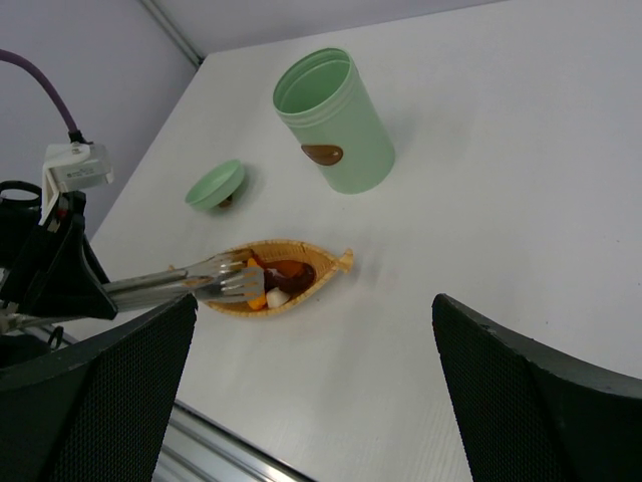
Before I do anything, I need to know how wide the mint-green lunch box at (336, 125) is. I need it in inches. 3.9 inches
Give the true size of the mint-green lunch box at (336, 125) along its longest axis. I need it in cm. 18.4 centimeters
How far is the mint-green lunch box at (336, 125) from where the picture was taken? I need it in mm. 442 millimeters
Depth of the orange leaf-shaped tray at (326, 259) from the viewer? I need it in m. 0.459 meters
